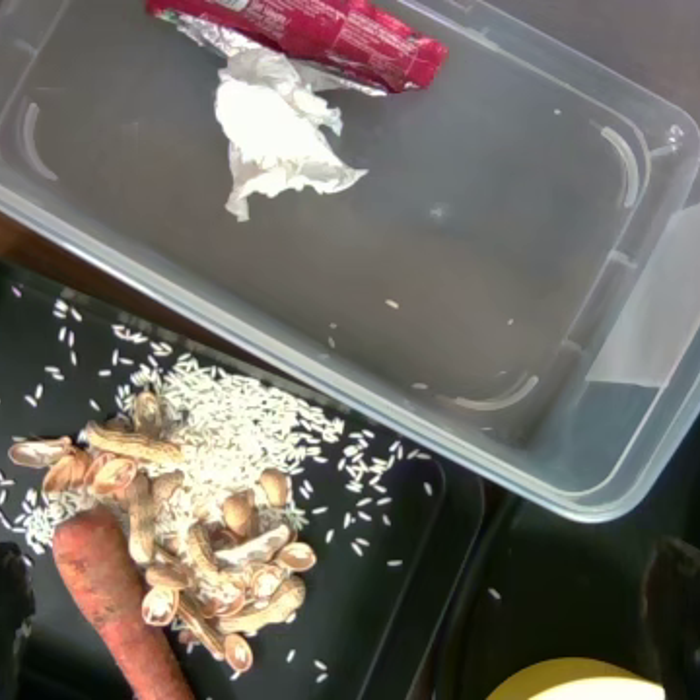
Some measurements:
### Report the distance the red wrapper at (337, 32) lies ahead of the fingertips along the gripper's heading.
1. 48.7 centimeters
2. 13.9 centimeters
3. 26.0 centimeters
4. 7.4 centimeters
3.

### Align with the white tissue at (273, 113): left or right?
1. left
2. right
1.

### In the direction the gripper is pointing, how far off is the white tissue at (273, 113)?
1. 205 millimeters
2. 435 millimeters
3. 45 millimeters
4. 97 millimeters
1.

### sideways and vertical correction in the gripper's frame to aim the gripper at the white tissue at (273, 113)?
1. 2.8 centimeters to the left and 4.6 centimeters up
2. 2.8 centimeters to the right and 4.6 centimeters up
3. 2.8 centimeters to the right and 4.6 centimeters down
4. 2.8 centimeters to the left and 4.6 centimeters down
1.

